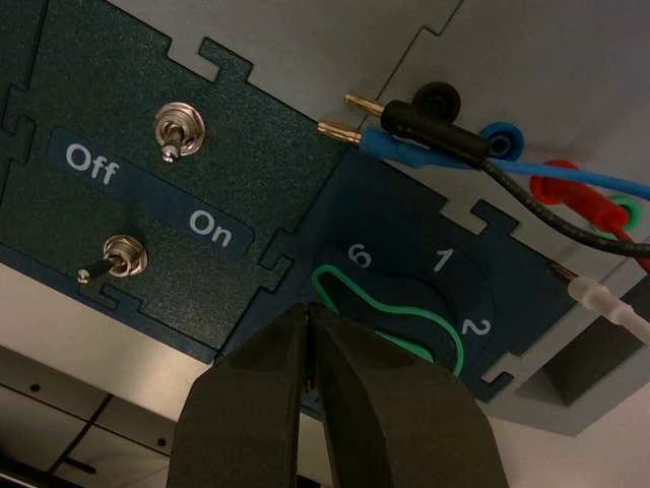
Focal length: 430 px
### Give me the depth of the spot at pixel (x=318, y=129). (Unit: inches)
about 5.2 in

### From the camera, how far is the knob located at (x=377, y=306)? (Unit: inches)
about 6.0 in

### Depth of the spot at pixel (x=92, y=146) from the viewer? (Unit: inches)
about 5.4 in

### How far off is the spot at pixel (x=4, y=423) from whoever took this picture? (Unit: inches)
about 17.2 in

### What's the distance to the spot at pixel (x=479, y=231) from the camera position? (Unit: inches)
about 5.9 in

